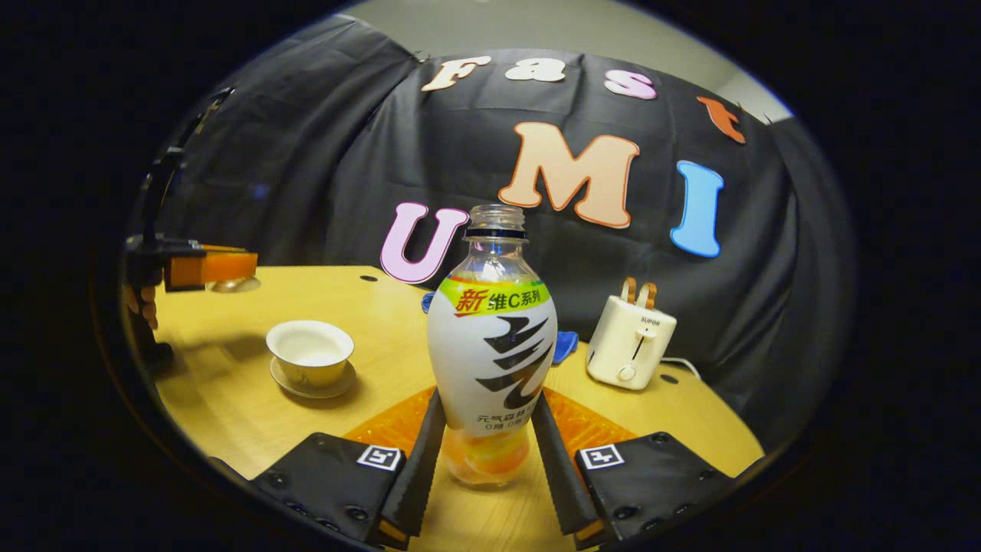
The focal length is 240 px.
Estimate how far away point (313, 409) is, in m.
0.155
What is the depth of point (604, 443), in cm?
7.1
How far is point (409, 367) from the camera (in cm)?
28.3
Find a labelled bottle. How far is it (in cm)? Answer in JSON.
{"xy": [492, 332], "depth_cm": 7.8}
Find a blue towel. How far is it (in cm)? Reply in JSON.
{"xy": [567, 342], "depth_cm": 45.5}
